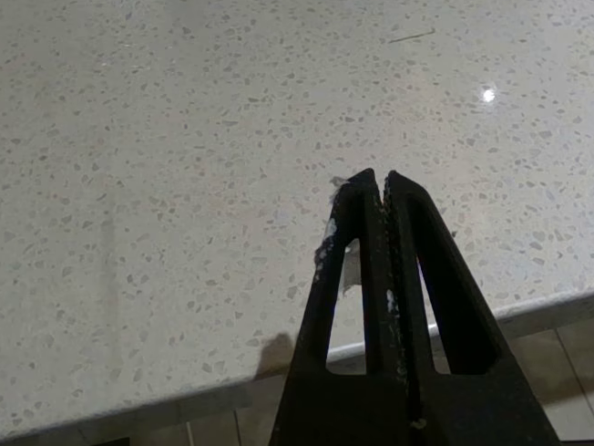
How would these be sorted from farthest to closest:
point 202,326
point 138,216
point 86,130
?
point 86,130
point 138,216
point 202,326

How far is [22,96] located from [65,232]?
0.272 ft

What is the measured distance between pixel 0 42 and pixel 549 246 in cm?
28.1

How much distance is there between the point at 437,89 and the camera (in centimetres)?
27.4

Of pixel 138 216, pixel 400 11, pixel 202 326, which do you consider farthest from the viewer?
pixel 400 11

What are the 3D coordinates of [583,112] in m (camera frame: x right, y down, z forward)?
(0.132, -0.051, 0.263)

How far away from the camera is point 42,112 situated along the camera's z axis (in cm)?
27.9

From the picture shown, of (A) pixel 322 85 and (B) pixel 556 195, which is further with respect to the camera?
(A) pixel 322 85

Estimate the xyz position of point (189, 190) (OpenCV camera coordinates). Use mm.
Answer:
(-45, -14, 252)

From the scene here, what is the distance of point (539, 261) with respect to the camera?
8.94 inches

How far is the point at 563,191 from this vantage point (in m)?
0.242

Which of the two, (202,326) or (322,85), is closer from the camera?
(202,326)

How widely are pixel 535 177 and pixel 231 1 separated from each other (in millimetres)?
180

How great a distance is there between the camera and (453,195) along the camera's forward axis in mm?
244

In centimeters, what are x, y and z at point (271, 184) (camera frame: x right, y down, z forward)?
(-1.1, -1.6, 25.1)

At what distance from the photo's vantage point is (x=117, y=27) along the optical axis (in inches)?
11.97

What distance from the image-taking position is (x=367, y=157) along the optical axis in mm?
256

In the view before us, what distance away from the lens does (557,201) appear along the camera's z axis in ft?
0.787

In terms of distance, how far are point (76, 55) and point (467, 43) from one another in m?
0.194

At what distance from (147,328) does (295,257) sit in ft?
0.203

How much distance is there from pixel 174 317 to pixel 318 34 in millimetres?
160

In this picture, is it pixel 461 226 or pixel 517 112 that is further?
pixel 517 112

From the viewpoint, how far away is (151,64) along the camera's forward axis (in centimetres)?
29.0
